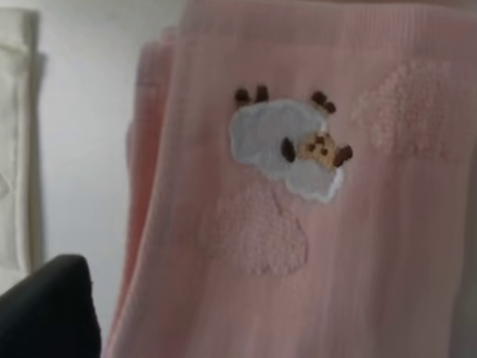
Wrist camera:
Question: Is more or less of the cloth @ (7, 28) found on the photo's left half than on its right half?
Answer: more

Question: Swinging the camera to the left, is the cloth @ (7, 28) lost from view earlier or later than the middle of the current shot?
Answer: later

